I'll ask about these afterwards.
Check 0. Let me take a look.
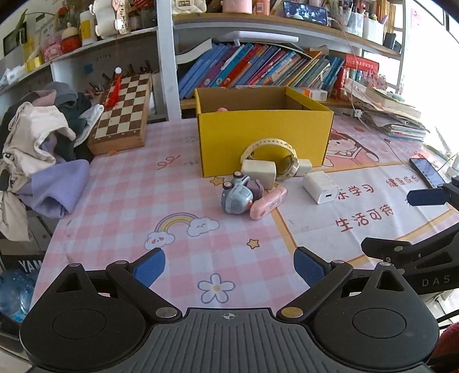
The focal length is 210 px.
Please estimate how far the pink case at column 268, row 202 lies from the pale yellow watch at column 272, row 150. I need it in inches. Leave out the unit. 3.9
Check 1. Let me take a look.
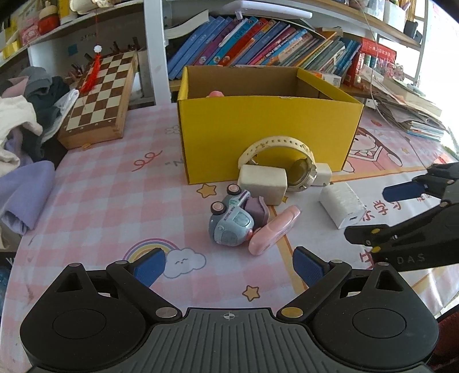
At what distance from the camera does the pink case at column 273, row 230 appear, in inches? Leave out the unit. 8.0
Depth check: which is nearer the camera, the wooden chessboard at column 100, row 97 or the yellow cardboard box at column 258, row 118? yellow cardboard box
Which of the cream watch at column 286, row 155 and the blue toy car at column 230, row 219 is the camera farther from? cream watch
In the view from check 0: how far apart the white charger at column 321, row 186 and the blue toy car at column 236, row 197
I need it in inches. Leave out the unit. 5.3
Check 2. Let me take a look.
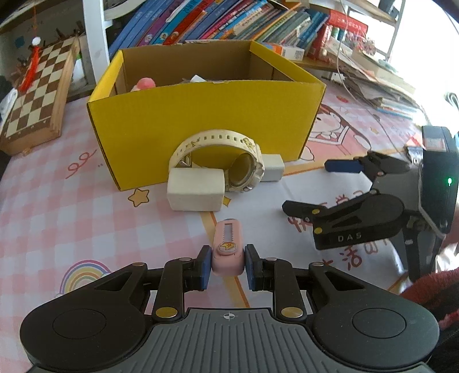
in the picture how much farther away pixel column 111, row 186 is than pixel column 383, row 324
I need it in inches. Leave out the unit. 7.4
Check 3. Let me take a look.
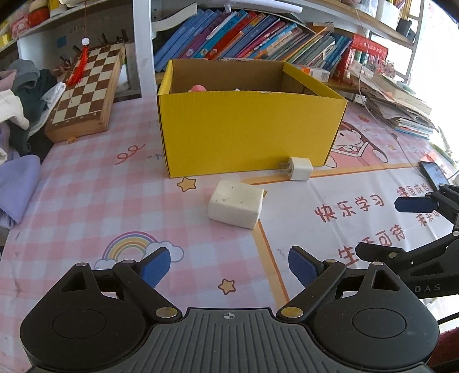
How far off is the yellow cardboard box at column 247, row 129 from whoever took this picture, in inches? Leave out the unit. 9.6
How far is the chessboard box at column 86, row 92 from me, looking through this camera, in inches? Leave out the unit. 13.2
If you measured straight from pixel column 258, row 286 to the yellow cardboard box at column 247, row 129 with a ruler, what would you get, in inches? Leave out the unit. 6.8
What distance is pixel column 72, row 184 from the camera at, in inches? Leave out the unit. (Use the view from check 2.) 9.0
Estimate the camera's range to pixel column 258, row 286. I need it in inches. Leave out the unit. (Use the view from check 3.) 7.5
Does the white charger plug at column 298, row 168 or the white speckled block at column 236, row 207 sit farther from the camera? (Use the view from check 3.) white charger plug
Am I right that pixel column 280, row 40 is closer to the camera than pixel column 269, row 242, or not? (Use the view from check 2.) no
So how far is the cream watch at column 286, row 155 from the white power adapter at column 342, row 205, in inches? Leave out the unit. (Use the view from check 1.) 3.6
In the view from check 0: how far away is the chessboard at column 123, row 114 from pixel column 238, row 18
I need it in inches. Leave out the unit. 17.2
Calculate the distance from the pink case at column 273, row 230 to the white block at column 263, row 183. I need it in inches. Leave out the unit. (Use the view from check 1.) 2.1
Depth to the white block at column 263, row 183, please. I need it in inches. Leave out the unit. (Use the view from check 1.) 9.0
